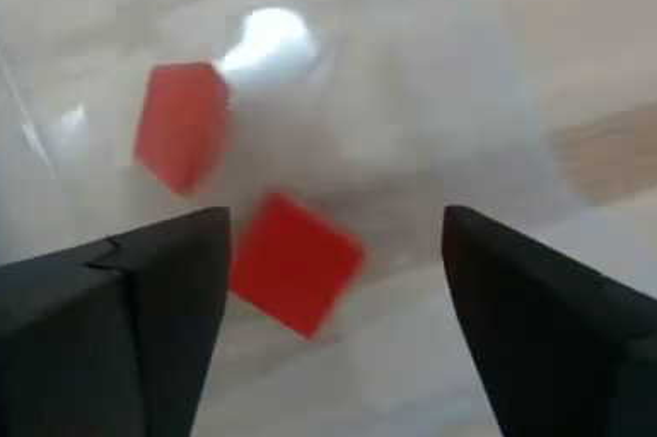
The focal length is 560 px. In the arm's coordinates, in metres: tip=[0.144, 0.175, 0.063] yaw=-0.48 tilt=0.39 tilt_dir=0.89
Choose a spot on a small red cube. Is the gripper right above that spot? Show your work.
Small red cube: at (297, 256)
Where the gripper would land: (311, 212)
Gap right in the picture ≈ -0.004 m
Gap up in the picture ≈ -0.012 m
Picture right, in the arm's axes = (cos(yaw), sin(yaw)) = (cos(-0.48), sin(-0.48)) = (0.887, -0.462)
Picture up, in the arm's axes = (-sin(yaw), cos(yaw)) = (0.462, 0.887)
Move = gap right · picture right + gap up · picture up = -0.004 · (0.887, -0.462) + (-0.012) · (0.462, 0.887) = (-0.009, -0.009) m
Target = tip + move = (0.144, 0.175) + (-0.009, -0.009) = (0.135, 0.166) m
Length of the move = √((-0.009)² + (-0.009)²) = 0.013 m
Lined up (within 0.02 m)? 0.013 < 0.02, so yes
